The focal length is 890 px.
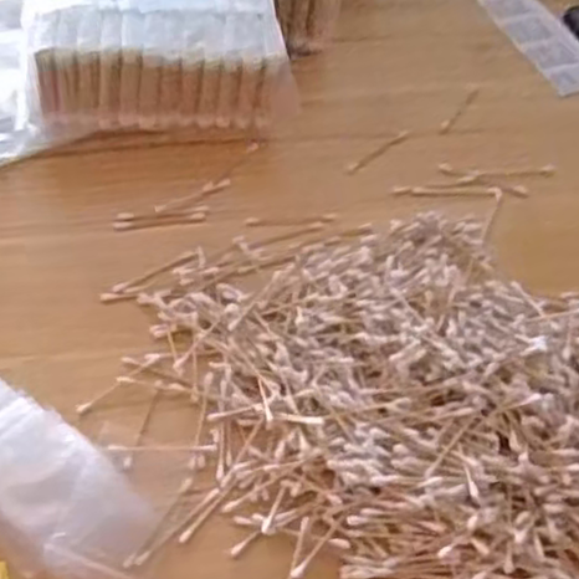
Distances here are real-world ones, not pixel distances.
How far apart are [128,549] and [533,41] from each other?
576 millimetres

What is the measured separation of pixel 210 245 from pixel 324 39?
0.244m

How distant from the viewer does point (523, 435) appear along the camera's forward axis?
54.4 cm

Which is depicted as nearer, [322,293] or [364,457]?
[364,457]

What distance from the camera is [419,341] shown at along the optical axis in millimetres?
568

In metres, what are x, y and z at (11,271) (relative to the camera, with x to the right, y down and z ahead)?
(-0.201, -0.014, 0.638)

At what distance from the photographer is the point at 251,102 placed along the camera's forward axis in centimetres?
71.4

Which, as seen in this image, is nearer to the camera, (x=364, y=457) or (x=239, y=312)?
(x=364, y=457)

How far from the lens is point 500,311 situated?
2.047 feet

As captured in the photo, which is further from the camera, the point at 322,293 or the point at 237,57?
the point at 237,57

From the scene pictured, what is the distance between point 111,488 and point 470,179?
0.383 meters

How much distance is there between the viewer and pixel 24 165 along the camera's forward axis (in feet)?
2.289

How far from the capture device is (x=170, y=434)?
55.1cm

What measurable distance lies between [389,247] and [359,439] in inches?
6.51

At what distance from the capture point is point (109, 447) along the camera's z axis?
538mm

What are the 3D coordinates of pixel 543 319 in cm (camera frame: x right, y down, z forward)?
(16.8, 2.1, 61.4)

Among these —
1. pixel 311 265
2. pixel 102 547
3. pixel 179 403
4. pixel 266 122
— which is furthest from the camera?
pixel 266 122

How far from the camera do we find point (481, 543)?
500 millimetres

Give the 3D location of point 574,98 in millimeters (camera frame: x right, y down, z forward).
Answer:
(235, -156, 794)

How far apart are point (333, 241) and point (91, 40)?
0.783 ft

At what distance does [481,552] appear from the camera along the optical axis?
50.1cm

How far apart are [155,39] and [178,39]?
0.017 meters

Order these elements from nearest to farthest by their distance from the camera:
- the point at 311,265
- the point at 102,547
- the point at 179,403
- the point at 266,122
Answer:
the point at 102,547 → the point at 179,403 → the point at 311,265 → the point at 266,122
